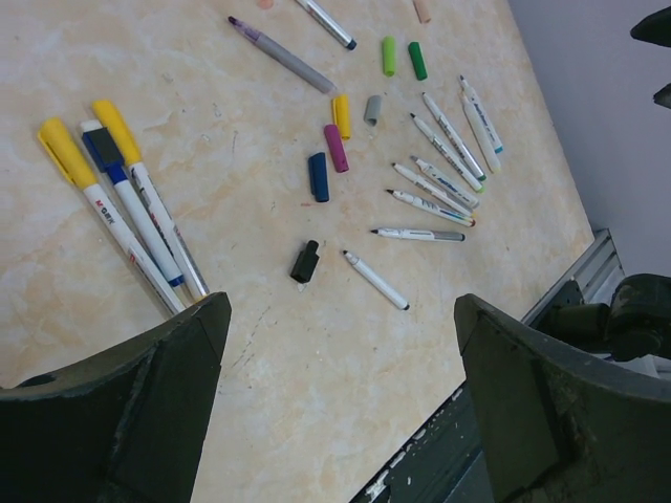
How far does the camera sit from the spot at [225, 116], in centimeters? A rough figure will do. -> Approximately 31 cm.
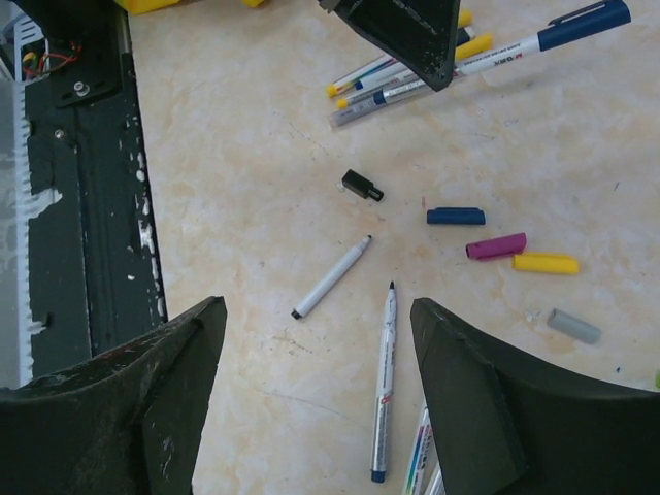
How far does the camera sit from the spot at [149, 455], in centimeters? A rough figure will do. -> Approximately 9 cm.
